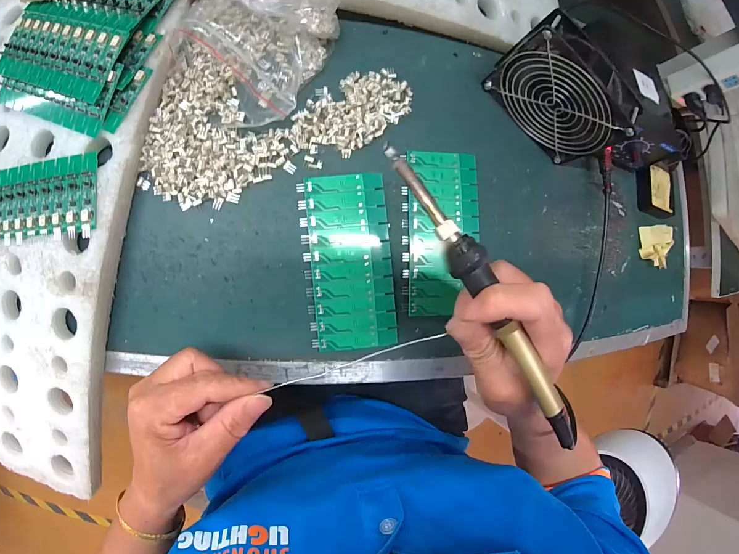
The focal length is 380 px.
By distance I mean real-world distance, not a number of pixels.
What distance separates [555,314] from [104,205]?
30.5 centimetres

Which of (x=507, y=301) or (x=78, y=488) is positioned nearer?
(x=507, y=301)

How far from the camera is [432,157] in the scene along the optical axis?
31.7 cm

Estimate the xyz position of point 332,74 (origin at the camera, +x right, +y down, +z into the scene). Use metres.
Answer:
(-0.028, -0.178, 0.299)

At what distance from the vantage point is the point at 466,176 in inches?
12.67

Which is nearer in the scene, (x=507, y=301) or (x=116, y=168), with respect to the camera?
(x=507, y=301)

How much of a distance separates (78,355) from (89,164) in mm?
151

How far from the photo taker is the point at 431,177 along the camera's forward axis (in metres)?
0.318

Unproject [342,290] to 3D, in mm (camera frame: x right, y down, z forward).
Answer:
(-21, 11, 302)

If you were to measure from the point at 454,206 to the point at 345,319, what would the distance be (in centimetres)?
13.4

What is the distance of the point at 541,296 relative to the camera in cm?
17.3

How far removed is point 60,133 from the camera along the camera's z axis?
0.697ft

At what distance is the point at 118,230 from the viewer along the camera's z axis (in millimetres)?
246

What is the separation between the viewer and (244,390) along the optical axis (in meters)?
0.204

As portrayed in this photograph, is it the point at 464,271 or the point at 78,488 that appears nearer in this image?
the point at 464,271

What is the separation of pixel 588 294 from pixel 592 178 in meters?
0.132

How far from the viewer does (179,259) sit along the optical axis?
0.276 meters

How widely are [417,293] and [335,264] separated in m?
0.075

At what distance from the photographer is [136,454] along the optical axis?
0.183 m

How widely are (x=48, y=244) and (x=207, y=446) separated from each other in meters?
0.199

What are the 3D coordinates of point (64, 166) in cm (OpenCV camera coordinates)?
(-23.5, -8.4, 21.4)
